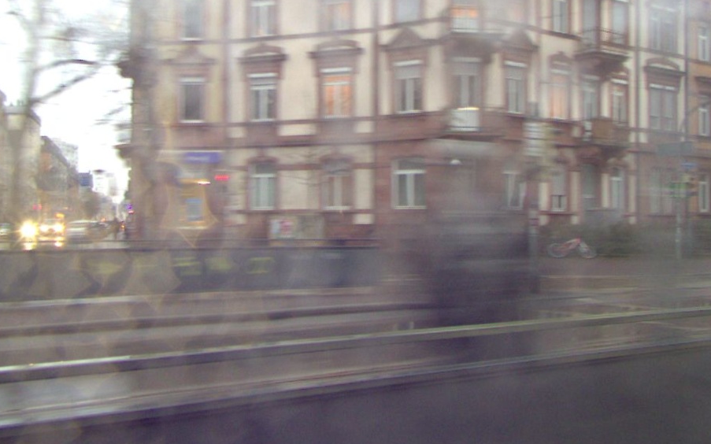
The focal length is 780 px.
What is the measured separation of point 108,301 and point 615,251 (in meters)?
24.5

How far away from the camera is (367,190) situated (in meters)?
32.8

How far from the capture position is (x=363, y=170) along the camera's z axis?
108 ft

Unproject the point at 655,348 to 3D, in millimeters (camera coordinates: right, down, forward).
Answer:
(1263, 516, 3531)

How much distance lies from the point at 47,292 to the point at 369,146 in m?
22.4

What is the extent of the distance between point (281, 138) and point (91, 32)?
14.5m

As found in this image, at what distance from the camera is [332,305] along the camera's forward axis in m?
12.1

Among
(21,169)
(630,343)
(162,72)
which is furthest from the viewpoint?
(162,72)

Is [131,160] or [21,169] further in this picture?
[131,160]

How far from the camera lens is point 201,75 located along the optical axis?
112 feet

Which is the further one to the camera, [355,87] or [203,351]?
[355,87]

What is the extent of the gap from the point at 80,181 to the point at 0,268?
25988 mm

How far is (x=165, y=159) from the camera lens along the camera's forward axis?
1335 inches

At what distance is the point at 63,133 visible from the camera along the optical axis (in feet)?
36.8

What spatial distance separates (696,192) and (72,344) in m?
37.3

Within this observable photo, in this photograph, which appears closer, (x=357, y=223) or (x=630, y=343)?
(x=630, y=343)

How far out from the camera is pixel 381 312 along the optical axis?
12056 millimetres

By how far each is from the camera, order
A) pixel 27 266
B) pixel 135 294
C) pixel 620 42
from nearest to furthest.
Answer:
pixel 27 266, pixel 135 294, pixel 620 42

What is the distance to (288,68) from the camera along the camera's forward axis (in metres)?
33.5

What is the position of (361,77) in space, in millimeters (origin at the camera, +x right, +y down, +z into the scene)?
(154, -5826, 32804)

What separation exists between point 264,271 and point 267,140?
20691mm

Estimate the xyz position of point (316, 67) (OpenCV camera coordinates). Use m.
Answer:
(-1.70, -6.38, 33.25)

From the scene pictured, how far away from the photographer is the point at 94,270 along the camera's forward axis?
457 inches
